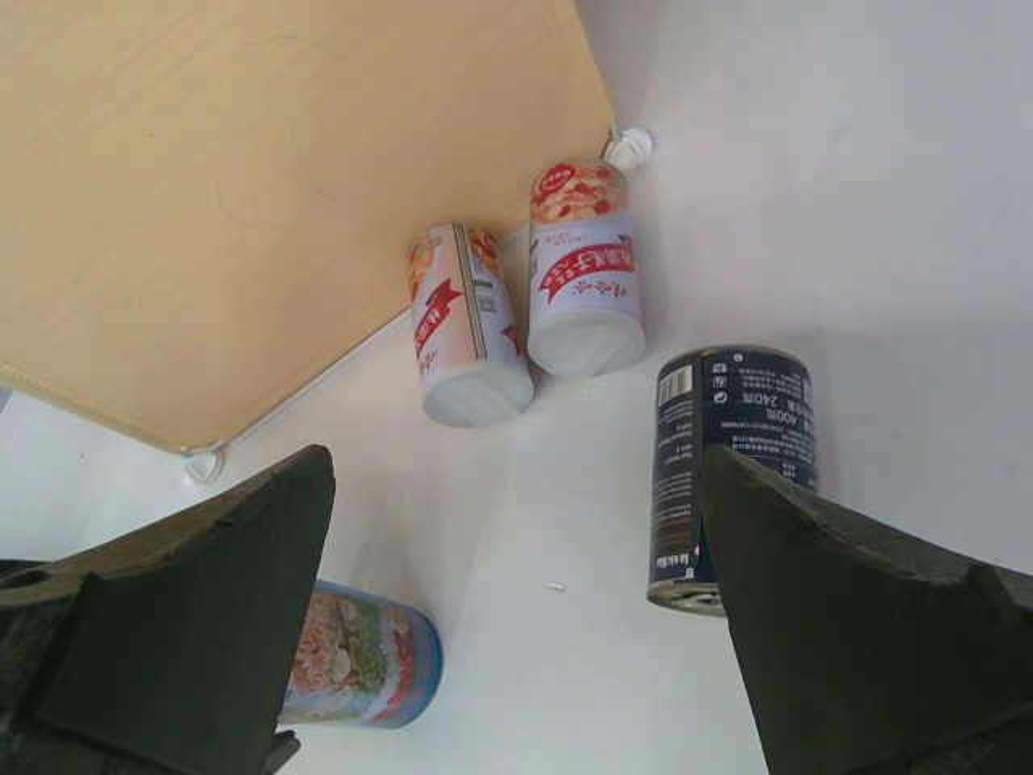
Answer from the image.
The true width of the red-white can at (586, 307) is 61 millimetres.
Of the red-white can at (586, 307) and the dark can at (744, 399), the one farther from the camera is the red-white can.
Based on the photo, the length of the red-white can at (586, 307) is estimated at 132 millimetres.
